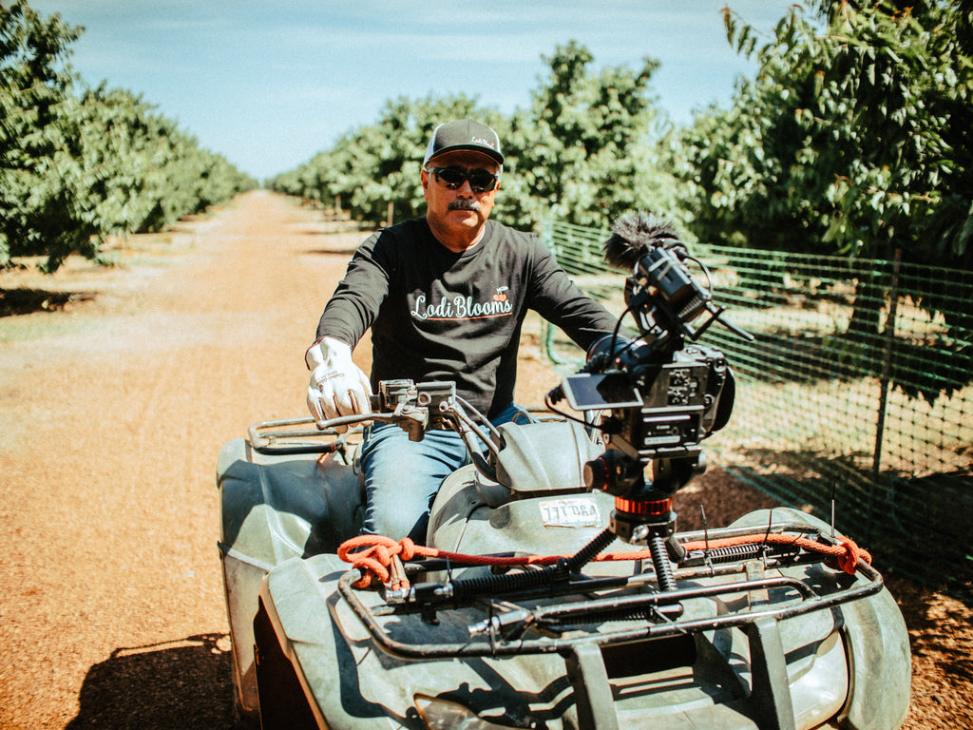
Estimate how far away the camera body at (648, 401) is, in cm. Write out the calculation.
Edge pixels: (569, 406), (725, 360)
Physical span ≈ 33.5 cm
Span in pixels = sqrt((725 - 569)^2 + (406 - 360)^2) = 163 px
Focal length ≈ 700 px
Distance from the camera = focal length * physical span / span in pixels = 700 * 33.5 / 163 = 143.9 cm
